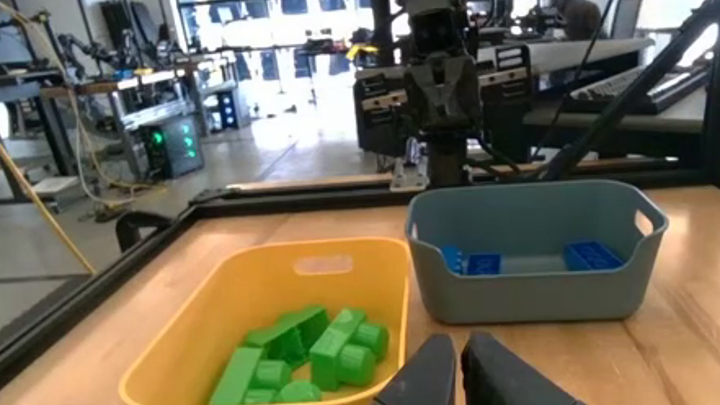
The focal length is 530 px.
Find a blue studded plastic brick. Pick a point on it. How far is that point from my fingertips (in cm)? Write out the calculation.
Where the fingertips would meet: at (458, 365), depth ≈ 11.0 cm
Blue studded plastic brick: at (588, 257), depth ≈ 49.3 cm
Ahead = object depth - fingertip depth = 49.3 - 11.0 = 38.3 cm
Right of the fingertips ≈ 15.7 cm
Down from the fingertips ≈ -3.4 cm
Distance = √(ahead² + right² + down²) = √(38.3² + 15.7² + (-3.4)²) = 41.5 cm
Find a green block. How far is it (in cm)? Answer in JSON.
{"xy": [229, 392], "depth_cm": 33.3}
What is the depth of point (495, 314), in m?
0.42
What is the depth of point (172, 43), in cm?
471.2
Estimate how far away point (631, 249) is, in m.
0.47
